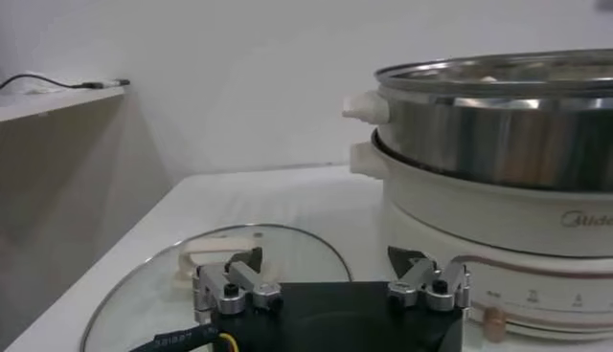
What is the distance between the camera and the point at (532, 334)? A rough figure will do. About 26 cm
Hey, which is nearer the camera, the point at (127, 162) or the point at (570, 199)? The point at (570, 199)
Now find how far the point at (570, 199) is from the steamer wall seen at (498, 134). A rough figure will do. About 6 cm
I'd like to know the distance between the point at (127, 162) and the point at (532, 334). A rough figure will do. About 77 cm
How far into the scene is the steamer wall seen at (498, 134), counting from the camera? A rough figure will do. About 21 cm
The point at (420, 312) is how far from the point at (557, 320)? A rough figure will do. About 18 cm
If you stretched a string from the point at (51, 20) straight to the point at (562, 82), how long would it be? A rough figure will do. About 82 cm
